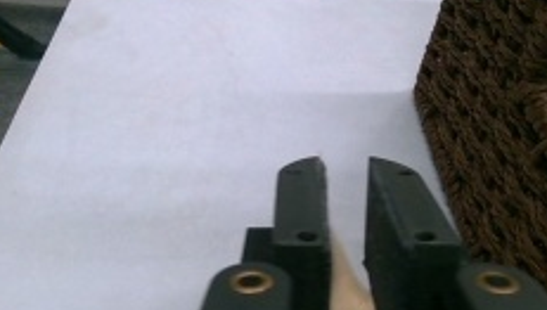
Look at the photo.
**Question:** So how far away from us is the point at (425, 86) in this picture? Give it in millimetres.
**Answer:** 266 mm

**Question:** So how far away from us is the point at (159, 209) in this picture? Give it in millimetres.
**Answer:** 218 mm

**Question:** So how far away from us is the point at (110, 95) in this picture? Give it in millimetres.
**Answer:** 266 mm

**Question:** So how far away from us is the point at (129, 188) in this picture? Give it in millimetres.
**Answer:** 225 mm

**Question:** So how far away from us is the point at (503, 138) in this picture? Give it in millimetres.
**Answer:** 193 mm

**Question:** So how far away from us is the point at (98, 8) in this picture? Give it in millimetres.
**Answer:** 323 mm

